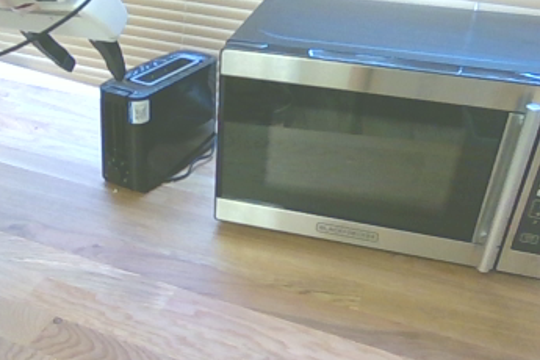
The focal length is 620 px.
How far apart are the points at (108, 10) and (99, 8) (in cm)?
1.4
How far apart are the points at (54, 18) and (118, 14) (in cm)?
7.9
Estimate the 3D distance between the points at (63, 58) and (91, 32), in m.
0.14
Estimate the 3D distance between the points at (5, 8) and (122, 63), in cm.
15.2
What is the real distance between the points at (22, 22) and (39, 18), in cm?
3.8
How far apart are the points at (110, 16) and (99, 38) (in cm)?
5.6
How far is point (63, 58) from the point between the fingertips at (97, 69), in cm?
4.7
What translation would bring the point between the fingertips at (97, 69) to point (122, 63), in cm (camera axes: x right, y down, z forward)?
3.7, -0.1, -3.8
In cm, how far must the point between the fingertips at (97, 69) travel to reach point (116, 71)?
5.4
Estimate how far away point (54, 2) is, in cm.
64.1
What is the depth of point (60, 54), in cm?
80.6
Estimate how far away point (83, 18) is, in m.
0.67
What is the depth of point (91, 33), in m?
0.69
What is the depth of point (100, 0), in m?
0.64
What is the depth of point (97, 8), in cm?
64.2
